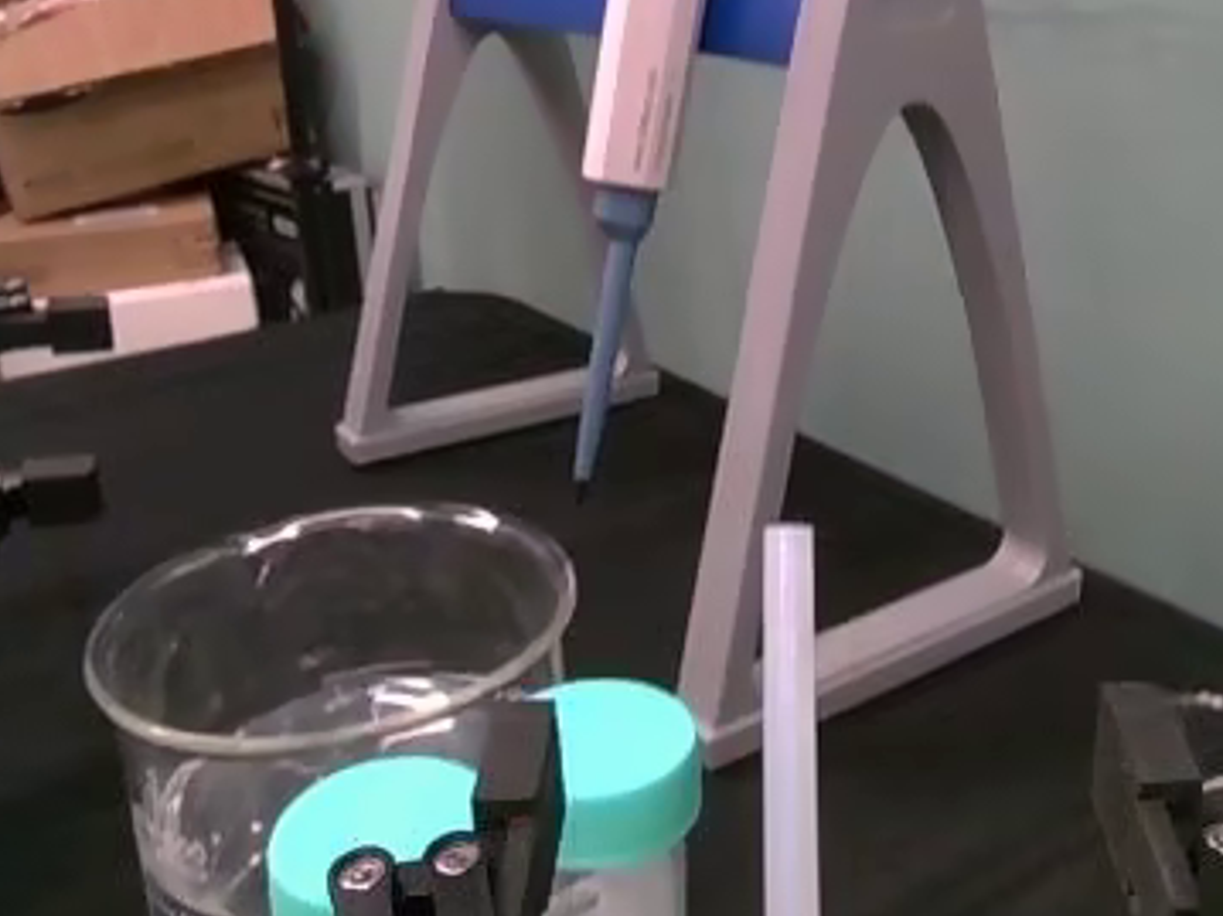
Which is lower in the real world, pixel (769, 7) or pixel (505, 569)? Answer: pixel (505, 569)
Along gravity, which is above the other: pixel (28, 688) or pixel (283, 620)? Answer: pixel (283, 620)
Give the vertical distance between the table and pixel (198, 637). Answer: 4.2 in
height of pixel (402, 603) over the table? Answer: 4.0 in
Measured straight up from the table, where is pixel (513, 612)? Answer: 4.1 in
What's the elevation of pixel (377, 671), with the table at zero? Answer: 3.5 in
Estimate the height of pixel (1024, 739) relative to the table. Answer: 0.0 in
